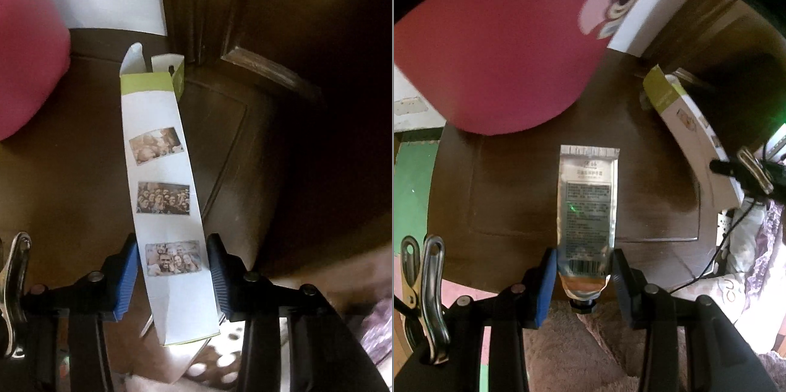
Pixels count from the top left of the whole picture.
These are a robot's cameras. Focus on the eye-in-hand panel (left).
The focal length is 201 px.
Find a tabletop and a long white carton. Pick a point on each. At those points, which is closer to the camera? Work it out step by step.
Tabletop: at (61, 180), depth ≈ 17.7 cm
Long white carton: at (165, 196), depth ≈ 12.0 cm
Comparison: 12.0 < 17.7
Closer to the camera: long white carton
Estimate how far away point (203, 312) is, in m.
0.10
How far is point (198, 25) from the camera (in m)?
0.13
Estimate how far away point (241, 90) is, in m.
0.18
